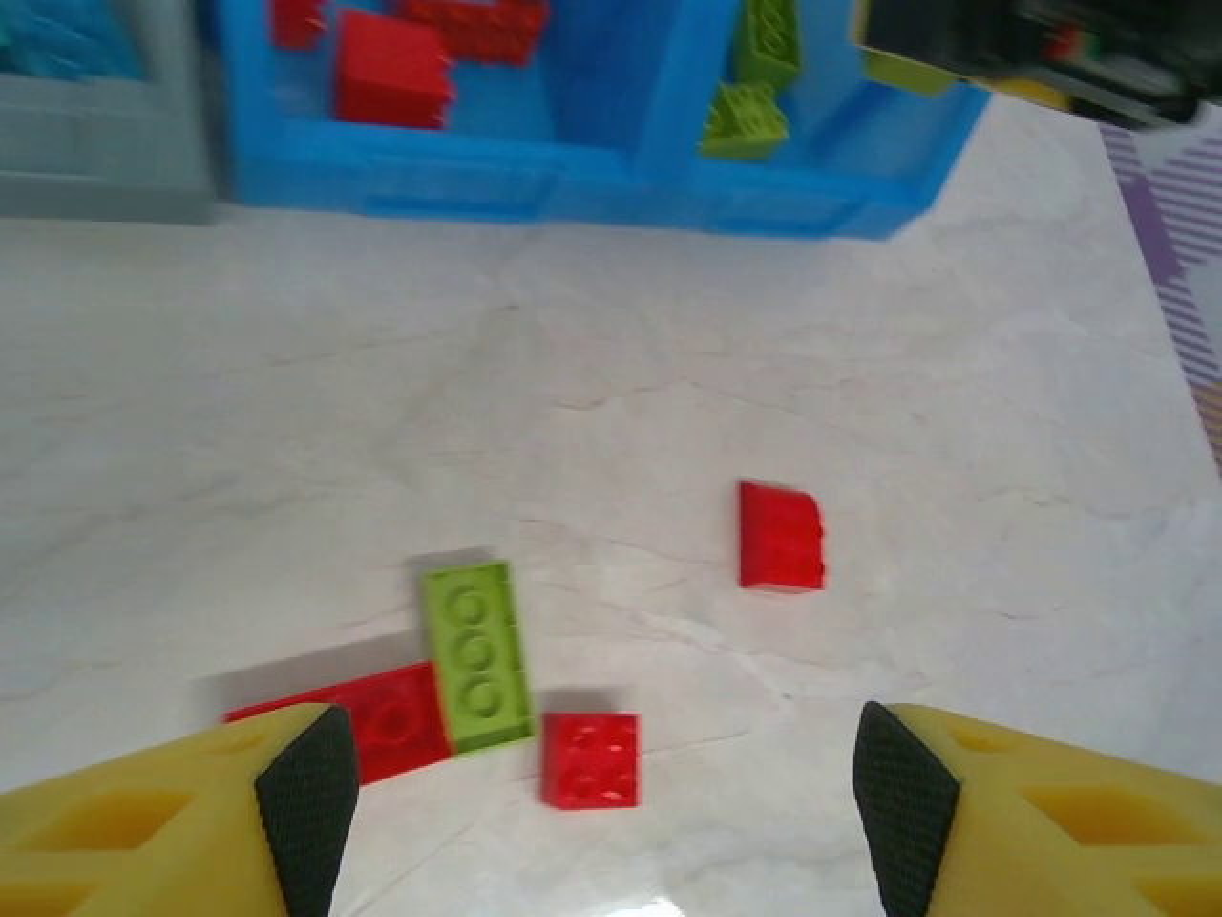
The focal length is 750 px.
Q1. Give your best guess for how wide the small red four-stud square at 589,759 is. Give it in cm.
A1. Roughly 3.5 centimeters.

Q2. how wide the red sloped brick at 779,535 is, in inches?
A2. Around 1.5 inches across.

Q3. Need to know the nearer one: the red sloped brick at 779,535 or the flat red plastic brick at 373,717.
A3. The flat red plastic brick is nearer.

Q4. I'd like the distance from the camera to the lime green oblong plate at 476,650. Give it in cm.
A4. Around 26.5 centimeters.

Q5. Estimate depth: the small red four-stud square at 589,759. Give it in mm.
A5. 262 millimeters, roughly.

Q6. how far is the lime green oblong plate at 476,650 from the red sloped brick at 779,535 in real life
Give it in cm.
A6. My estimate is 13.7 centimeters.

